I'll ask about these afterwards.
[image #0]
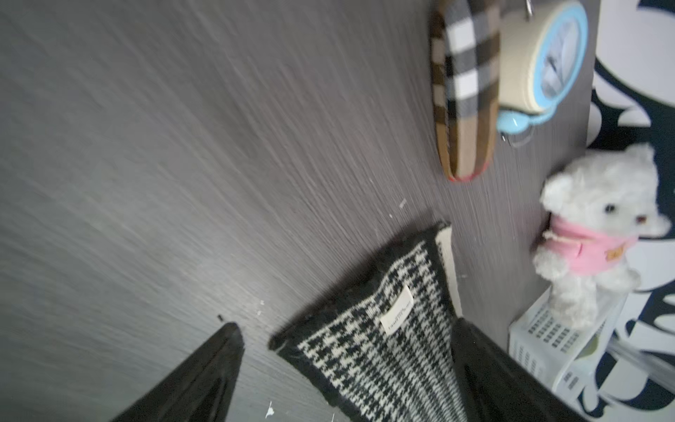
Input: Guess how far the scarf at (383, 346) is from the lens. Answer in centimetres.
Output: 27.7
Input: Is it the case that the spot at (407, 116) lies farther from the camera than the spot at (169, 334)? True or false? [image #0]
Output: true
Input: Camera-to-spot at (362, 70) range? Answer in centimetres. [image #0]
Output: 18.3
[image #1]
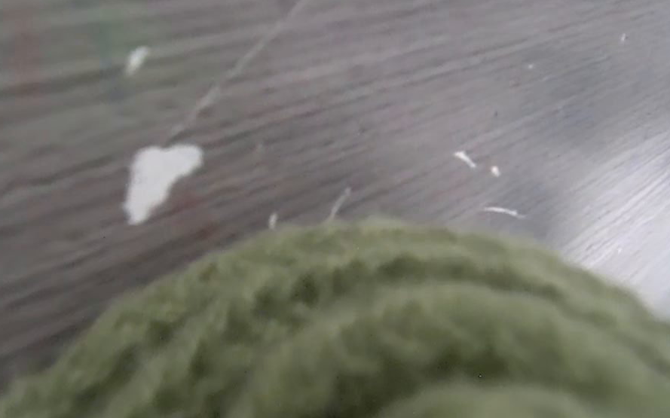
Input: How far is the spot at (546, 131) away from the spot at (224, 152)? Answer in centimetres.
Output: 8.3
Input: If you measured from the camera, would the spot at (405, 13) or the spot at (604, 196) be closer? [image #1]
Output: spot at (405, 13)
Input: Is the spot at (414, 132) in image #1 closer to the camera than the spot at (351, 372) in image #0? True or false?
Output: true
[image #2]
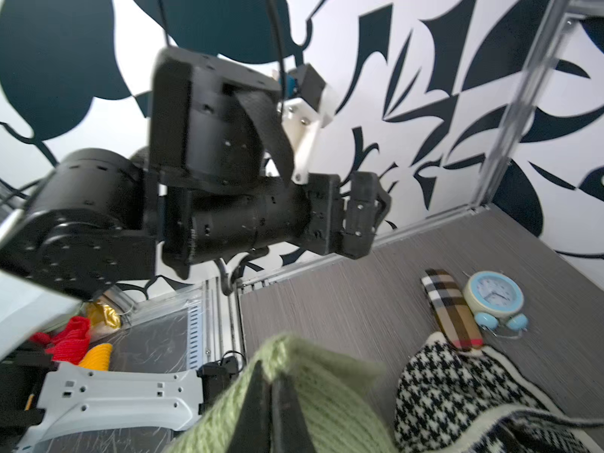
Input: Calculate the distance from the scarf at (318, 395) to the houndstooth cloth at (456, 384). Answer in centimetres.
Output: 45.4
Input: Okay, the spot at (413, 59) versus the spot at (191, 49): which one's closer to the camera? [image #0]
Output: spot at (191, 49)
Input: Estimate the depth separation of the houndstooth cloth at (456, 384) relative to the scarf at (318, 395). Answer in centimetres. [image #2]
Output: 33.9
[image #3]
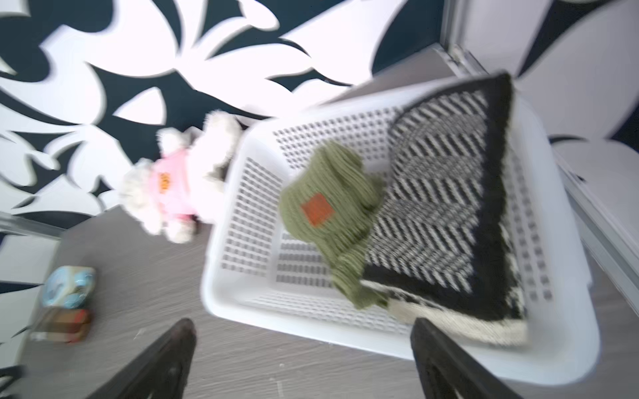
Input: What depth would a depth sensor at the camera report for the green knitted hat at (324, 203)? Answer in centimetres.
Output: 29.4
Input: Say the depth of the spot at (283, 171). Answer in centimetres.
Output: 43.2
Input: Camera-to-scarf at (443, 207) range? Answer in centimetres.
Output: 20.9
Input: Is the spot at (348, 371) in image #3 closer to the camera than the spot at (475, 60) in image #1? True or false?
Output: false
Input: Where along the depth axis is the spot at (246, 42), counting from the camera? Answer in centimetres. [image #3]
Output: 39.5
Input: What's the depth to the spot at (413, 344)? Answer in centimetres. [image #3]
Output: 9.4
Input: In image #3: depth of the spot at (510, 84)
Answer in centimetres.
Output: 21.3
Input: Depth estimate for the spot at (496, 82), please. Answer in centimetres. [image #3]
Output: 21.8
